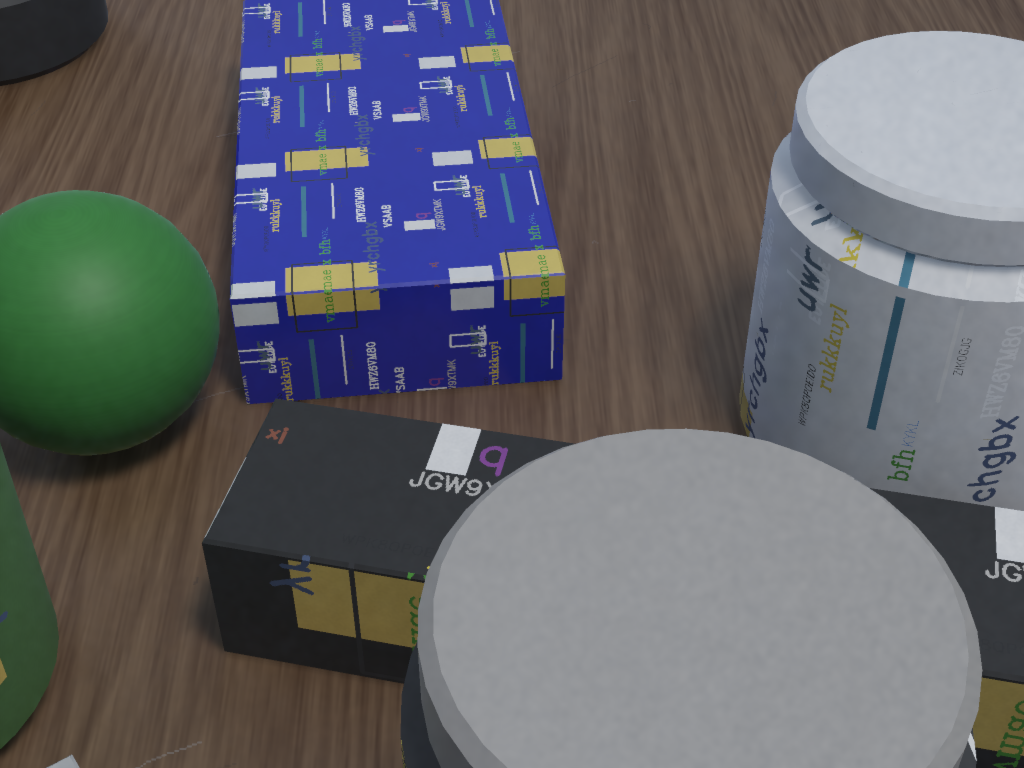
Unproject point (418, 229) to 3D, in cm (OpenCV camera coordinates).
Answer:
(-2.5, -4.2, 38.9)

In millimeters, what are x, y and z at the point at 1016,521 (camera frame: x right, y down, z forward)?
(108, 29, 308)

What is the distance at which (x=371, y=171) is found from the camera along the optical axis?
0.410 m

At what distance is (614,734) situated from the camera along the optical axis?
16.6 cm

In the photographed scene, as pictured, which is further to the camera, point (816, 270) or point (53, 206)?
point (53, 206)

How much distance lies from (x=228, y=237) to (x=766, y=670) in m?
0.312

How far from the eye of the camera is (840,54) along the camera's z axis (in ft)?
1.114

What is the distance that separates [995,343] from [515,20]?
11.80 inches

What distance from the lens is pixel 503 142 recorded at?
421mm

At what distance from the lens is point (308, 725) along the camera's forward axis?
1.031 feet

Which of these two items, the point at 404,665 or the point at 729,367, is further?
the point at 729,367

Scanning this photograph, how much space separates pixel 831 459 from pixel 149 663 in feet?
0.544

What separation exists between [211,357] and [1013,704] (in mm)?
205

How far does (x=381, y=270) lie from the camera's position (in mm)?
375

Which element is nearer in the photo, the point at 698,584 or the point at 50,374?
the point at 698,584

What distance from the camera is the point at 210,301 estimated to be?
1.185 ft

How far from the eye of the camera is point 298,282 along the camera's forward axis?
0.371 meters
